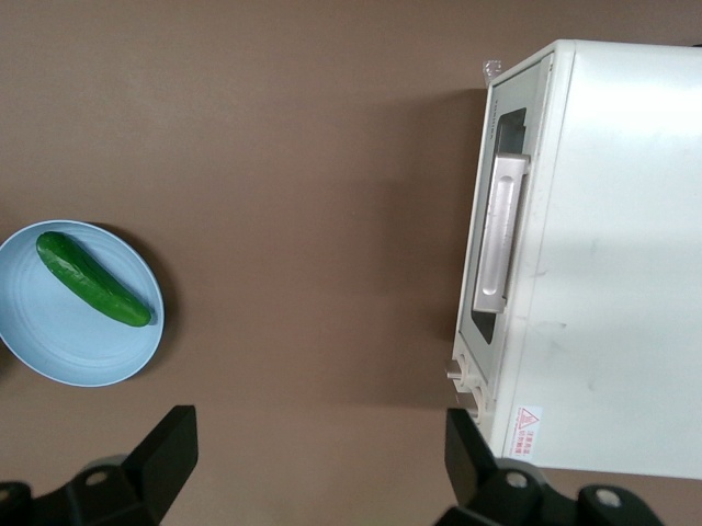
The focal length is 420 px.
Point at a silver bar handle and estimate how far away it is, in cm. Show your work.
Pixel: (510, 167)
Endpoints: (486, 311), (512, 155)
Size in pixels = √((512 - 486)² + (311 - 155)²) = 158 px
Physical size ≈ 13.2 cm
Distance = focal length · physical size / size in pixels = 420 · 13.2 / 158 = 35.1 cm
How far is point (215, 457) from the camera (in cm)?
62.5
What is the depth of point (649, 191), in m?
0.319
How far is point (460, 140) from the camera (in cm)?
51.1
